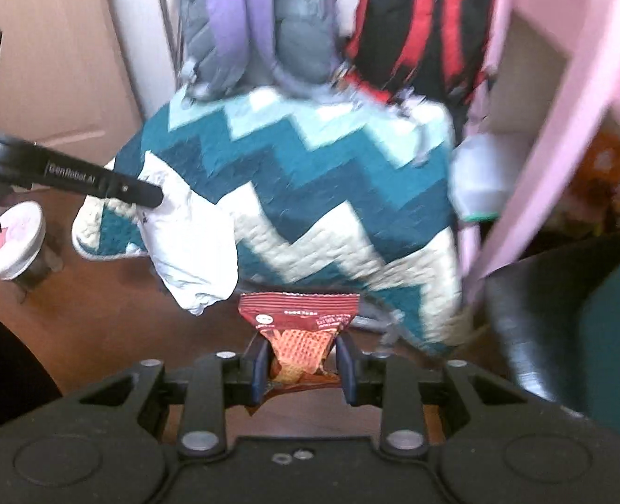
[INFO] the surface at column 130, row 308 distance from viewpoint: 32.2 inches
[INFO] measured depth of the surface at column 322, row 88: 26.0 inches
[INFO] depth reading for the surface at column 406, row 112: 24.8 inches
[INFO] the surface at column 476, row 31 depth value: 20.5 inches
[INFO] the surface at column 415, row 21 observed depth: 21.2 inches
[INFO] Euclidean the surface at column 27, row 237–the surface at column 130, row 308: 15.4 inches
